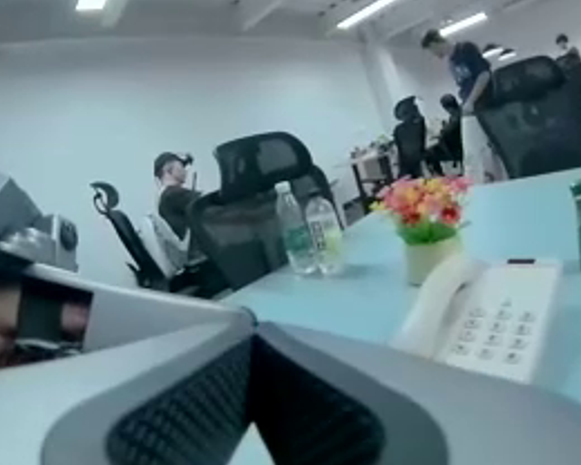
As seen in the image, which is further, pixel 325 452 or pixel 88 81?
pixel 88 81

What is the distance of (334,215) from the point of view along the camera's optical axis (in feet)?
2.508

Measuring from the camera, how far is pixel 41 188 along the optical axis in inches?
90.27

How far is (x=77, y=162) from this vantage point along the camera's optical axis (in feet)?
8.045

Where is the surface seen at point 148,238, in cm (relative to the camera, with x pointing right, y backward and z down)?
(-76.3, -175.8, 5.0)

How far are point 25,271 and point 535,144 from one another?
5.524 ft

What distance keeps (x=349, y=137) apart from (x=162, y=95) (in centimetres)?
251.3

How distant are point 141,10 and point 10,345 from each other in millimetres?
3603

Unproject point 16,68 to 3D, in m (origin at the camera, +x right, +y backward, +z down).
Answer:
(-2.279, -2.054, -1.253)

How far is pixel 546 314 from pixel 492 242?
364 mm

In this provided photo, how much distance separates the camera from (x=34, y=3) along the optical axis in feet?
6.600

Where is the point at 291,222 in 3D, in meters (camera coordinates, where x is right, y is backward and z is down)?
(0.003, -0.805, -0.023)

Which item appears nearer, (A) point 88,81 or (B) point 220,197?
(B) point 220,197

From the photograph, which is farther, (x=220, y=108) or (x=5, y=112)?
(x=220, y=108)

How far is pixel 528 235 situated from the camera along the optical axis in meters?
0.619

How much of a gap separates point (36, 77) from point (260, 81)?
2.305 meters

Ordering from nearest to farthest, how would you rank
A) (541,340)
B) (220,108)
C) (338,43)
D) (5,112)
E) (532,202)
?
(541,340)
(532,202)
(5,112)
(220,108)
(338,43)

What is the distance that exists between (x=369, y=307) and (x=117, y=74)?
9.943ft

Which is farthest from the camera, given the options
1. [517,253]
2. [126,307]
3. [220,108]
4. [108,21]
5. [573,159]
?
[220,108]

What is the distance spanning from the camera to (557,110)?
120.1 cm

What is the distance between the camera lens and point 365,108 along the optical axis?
14.999ft

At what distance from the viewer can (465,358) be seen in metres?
0.348

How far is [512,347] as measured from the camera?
0.325 m
